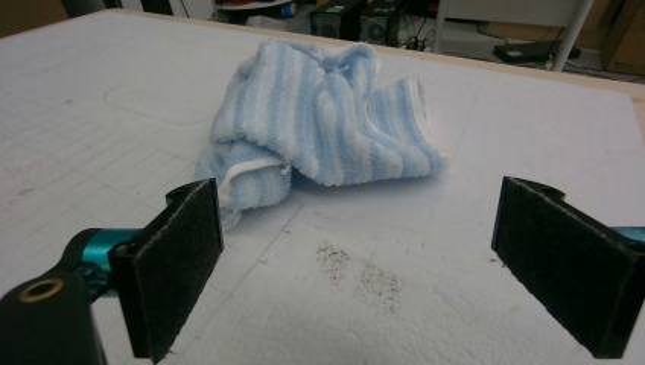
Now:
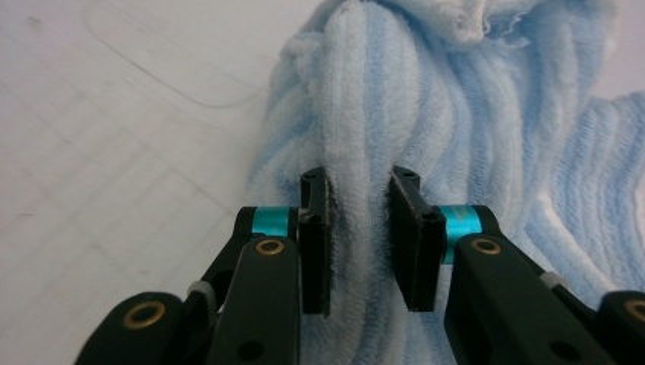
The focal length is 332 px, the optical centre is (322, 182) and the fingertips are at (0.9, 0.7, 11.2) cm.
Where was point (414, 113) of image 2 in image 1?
[298, 88]
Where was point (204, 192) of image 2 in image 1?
[179, 156]
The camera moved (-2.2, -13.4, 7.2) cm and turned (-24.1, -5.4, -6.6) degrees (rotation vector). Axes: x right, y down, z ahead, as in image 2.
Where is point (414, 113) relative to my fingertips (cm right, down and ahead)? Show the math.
Match in image 1: (298, 88)
Lens distortion: small
Without the rotation = (298, 88) rotated by (24.1, 5.4, 6.6) degrees = (351, -96)
Shift in y = -96 - 113 = -209 px
Pixels from centre = -96 - 182 = -278 px
Depth = (focal length × move down - pixels from centre × move ahead) / shift = (332 × (-13.4) - (-278) × 7.2) / (-209) = (-4448.8 - (-2001.6)) / (-209) = -2447.2 / (-209) = 11.7 cm
Right of the camera = (x - centre x) × depth / focal length = (414 - 322) × 11.7 / 332 = 3.2 cm
Down from the camera = (y - centre y) × depth / focal length = (113 - 182) × 11.7 / 332 = -2.4 cm
From the fingertips = (right, down, depth) - fingertips = (3.2, -2.4, 11.7) - (0.9, 0.7, 11.2) = (2.3, -3.1, 0.5) cm
Is that point where the fingertips would close? no
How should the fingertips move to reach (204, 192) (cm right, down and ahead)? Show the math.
Match in image 1: (179, 156)
Lens distortion: small
Without the rotation = (179, 156) rotated by (24.1, 5.4, 6.6) degrees = (211, -12)
Shift in y = -12 - 192 = -204 px
Pixels from centre = -12 - 182 = -194 px
Depth = (focal length × move down - pixels from centre × move ahead) / shift = (332 × (-13.4) - (-194) × 7.2) / (-204) = (-4448.8 - (-1396.8)) / (-204) = -3052 / (-204) = 15.0 cm
Right of the camera = (x - centre x) × depth / focal length = (204 - 322) × 15.0 / 332 = -5.3 cm
Down from the camera = (y - centre y) × depth / focal length = (192 - 182) × 15.0 / 332 = 0.5 cm
From the fingertips = (right, down, depth) - fingertips = (-5.3, 0.5, 15.0) - (0.9, 0.7, 11.2) = (-6.2, -0.2, 3.8) cm
Is that point where the fingertips would close? no
